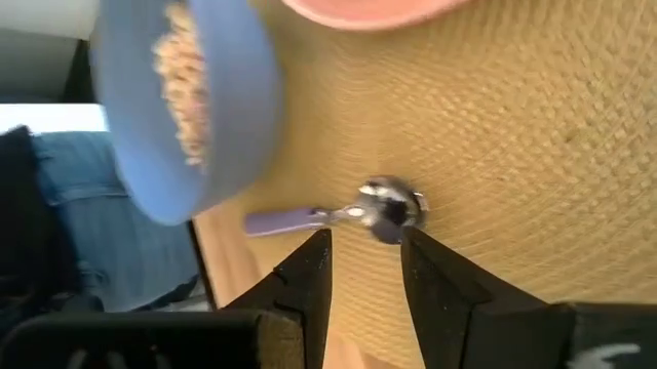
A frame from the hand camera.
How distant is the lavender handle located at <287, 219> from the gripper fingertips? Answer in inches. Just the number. 5
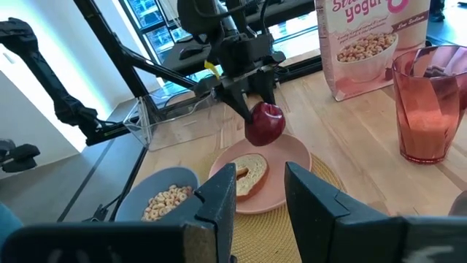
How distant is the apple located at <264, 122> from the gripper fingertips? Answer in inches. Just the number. 12
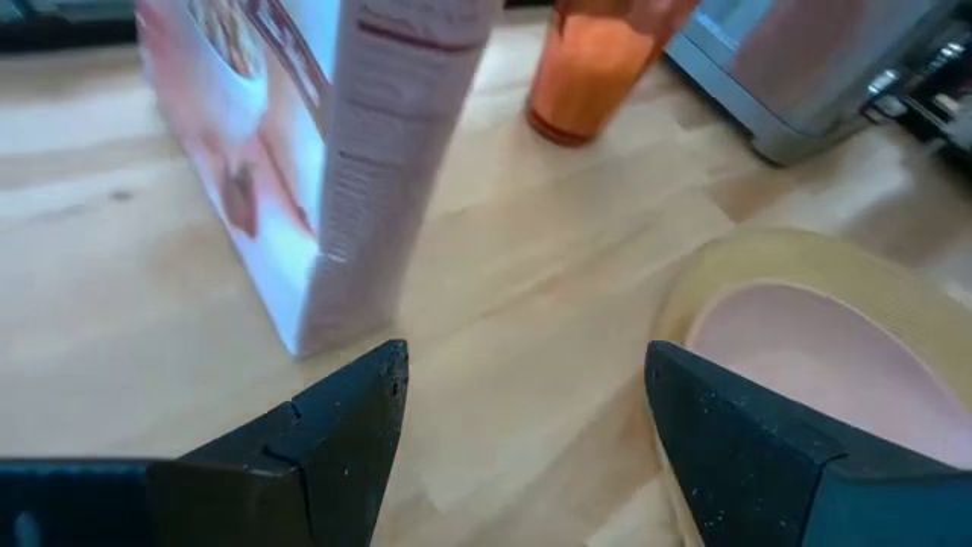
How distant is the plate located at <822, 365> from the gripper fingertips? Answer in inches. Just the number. 11
